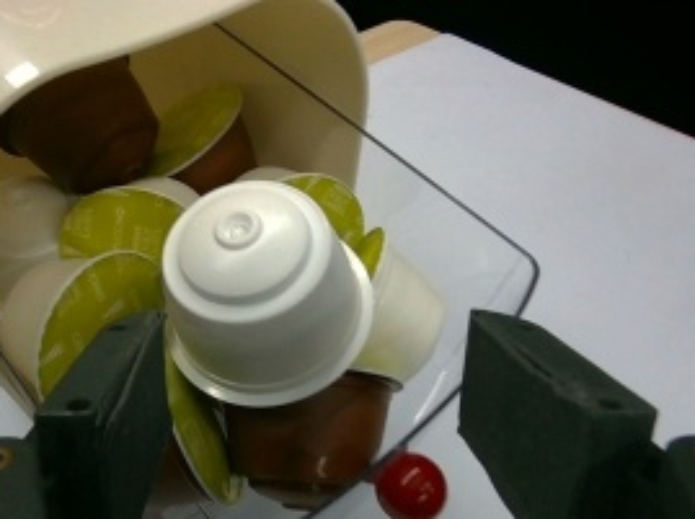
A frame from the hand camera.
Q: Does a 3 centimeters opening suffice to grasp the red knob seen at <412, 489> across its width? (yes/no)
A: yes
